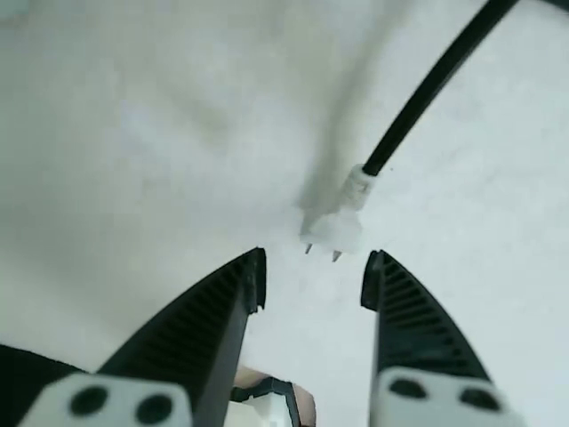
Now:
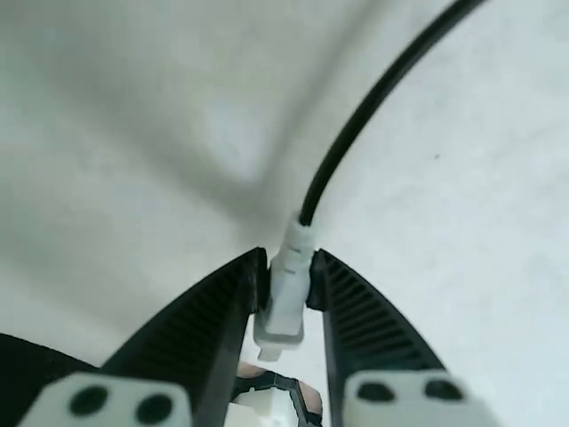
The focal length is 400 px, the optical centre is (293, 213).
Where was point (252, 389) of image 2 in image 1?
[251, 396]
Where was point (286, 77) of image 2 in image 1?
[285, 113]
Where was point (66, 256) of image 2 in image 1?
[98, 266]
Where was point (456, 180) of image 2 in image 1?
[407, 185]
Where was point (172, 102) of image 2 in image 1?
[202, 133]
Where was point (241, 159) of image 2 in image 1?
[250, 174]
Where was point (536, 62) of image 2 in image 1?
[449, 100]
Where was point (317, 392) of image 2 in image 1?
[311, 395]
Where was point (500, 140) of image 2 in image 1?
[434, 154]
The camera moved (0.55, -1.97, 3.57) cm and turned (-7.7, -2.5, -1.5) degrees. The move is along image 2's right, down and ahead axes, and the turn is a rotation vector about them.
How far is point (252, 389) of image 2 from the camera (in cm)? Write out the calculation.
In image 1: (251, 396)
Lens distortion: small
With the camera's turn undone = (251, 396) rotated by (7.7, 2.5, 1.5) degrees = (266, 333)
Disparity in y = 333 - 389 = -56 px
Pixels from centre = 333 - 213 = 120 px
Depth = (focal length * move down - pixels from centre * move ahead) / disparity = (400 * (-1.97) - 120 * 3.57) / (-56) = (-788 - 428.4) / (-56) = -1216.4 / (-56) = 21.7 cm
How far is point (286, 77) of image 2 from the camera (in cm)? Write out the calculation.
In image 1: (285, 113)
Lens distortion: small
With the camera's turn undone = (285, 113) rotated by (7.7, 2.5, 1.5) degrees = (306, 54)
Disparity in y = 54 - 77 = -23 px
Pixels from centre = 54 - 213 = -159 px
Depth = (focal length * move down - pixels from centre * move ahead) / disparity = (400 * (-1.97) - (-159) * 3.57) / (-23) = (-788 - (-567.63)) / (-23) = -220.37 / (-23) = 9.6 cm
